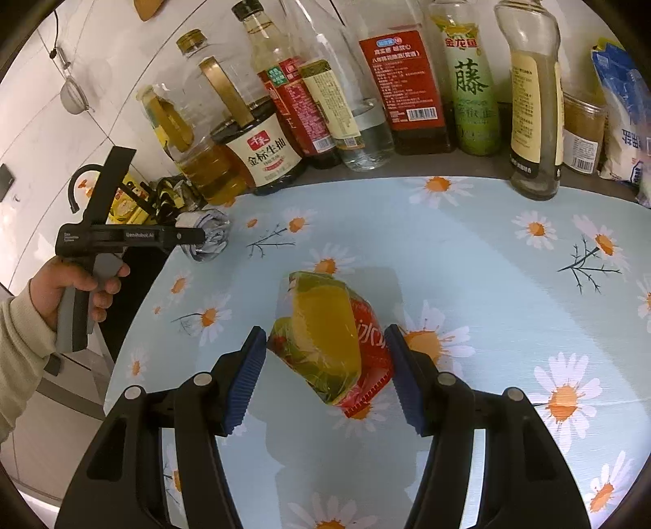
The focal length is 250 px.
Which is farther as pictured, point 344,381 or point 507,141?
point 507,141

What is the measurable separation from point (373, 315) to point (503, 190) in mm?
178

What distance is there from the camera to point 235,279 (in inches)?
10.03

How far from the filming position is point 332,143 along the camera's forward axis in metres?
0.277

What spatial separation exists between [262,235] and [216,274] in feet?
0.234

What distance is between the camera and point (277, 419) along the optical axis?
5.88 inches

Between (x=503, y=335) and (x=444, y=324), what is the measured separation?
0.135 ft

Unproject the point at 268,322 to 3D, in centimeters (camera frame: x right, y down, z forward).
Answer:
(-4.5, 4.4, 20.3)

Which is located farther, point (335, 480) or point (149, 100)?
point (149, 100)

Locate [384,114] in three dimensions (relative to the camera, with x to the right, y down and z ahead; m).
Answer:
(0.066, -0.166, 0.224)

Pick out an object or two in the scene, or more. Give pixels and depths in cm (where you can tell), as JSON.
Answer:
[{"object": "foil wrapper", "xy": [217, 224], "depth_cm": 28.1}, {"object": "tap", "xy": [71, 189]}, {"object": "white bag", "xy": [626, 114]}]

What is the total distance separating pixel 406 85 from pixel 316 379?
25.2 cm

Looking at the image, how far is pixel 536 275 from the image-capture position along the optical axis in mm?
126

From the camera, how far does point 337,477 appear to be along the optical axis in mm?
112

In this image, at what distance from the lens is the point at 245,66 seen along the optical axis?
22.2 cm

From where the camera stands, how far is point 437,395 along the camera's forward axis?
0.226ft

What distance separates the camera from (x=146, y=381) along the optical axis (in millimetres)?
226

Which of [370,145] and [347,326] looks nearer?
[347,326]
